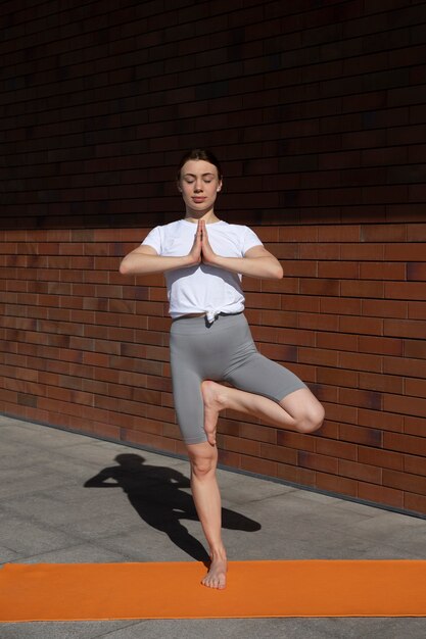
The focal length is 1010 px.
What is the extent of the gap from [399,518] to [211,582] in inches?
65.1

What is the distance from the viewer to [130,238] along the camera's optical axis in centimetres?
775

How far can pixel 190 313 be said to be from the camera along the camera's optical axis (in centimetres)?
469

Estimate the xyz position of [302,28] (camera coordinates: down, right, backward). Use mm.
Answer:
(-1821, 561, -6324)

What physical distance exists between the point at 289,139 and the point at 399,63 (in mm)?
942

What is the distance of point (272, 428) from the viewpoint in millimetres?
6715

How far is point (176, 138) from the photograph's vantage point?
7.32m

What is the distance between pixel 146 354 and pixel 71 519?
84.2 inches

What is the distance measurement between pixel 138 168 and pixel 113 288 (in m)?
0.97

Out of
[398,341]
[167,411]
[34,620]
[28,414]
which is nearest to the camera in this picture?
[34,620]

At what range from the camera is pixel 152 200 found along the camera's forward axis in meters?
7.54

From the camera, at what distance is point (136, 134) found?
7.65 metres

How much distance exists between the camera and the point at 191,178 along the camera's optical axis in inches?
187

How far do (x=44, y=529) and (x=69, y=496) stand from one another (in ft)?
2.42

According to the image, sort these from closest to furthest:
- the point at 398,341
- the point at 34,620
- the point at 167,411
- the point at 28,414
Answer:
the point at 34,620 → the point at 398,341 → the point at 167,411 → the point at 28,414

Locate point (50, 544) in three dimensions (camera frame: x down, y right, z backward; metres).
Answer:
(1.18, -0.85, -5.29)

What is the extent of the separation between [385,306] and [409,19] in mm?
1635

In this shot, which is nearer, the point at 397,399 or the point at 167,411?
the point at 397,399

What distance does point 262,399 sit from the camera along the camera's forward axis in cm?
467

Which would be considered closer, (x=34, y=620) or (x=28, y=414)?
(x=34, y=620)

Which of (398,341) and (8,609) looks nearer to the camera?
(8,609)

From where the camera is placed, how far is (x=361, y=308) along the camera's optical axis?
6082 millimetres

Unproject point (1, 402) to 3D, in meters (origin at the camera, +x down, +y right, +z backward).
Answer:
(0.76, -1.94, -9.29)
